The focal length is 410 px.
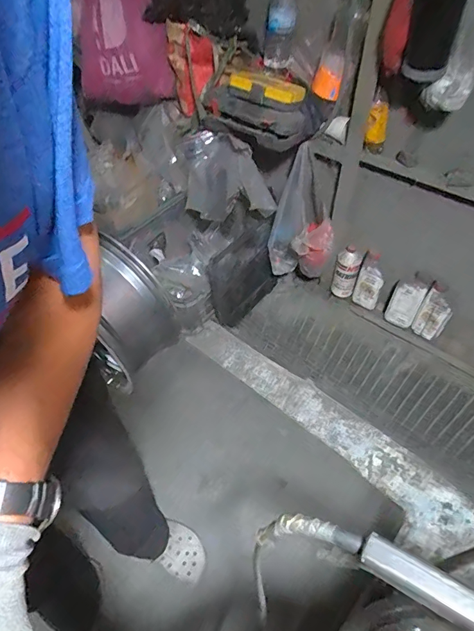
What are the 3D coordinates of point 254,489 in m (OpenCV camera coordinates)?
(0.048, 0.476, 1.130)

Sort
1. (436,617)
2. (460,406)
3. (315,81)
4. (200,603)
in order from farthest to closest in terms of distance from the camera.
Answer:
(460,406), (315,81), (200,603), (436,617)

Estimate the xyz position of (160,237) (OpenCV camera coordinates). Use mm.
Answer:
(-268, -272, 1444)

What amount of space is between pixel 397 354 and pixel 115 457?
112.2 cm

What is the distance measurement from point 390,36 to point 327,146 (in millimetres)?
311

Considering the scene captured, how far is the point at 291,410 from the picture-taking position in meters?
1.275

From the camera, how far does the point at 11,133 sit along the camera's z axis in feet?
0.620

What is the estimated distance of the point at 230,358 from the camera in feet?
4.590

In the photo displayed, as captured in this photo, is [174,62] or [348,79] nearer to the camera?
[348,79]

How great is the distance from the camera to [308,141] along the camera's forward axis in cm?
119.2

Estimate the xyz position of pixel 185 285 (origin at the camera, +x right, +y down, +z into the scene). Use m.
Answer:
(-0.175, -0.104, 1.405)

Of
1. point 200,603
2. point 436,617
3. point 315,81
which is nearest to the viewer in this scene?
point 436,617

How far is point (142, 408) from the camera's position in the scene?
49.96 inches

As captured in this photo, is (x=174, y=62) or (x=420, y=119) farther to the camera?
(x=174, y=62)

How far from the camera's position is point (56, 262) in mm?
259

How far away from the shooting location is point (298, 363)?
1418mm

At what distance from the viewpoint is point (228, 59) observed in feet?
3.679

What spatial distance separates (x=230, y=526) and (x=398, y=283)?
87.0 cm

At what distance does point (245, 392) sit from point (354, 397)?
0.351 m

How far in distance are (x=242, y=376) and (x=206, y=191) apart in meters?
0.615

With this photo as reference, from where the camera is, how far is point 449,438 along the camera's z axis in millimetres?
1246

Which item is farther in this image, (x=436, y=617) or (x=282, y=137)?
(x=282, y=137)

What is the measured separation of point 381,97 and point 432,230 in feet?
1.326
